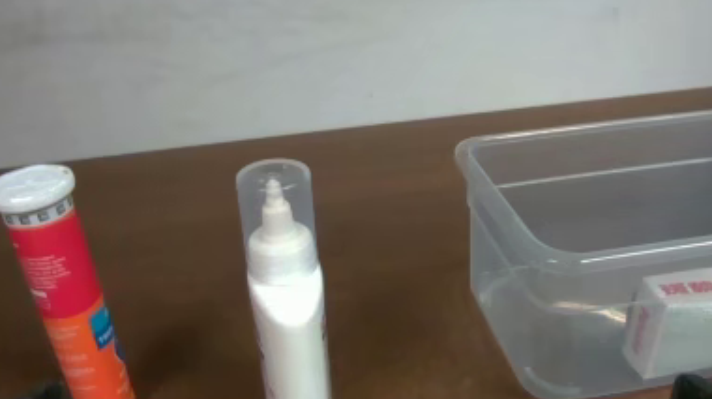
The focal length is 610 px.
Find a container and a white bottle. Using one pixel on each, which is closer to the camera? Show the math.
Container: pixel (621, 203), depth ≈ 40.1 cm
White bottle: pixel (283, 259), depth ≈ 23.9 cm
Depths: 23.9 < 40.1
Answer: white bottle
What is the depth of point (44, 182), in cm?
25.5
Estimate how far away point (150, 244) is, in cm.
46.4
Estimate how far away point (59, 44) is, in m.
0.548
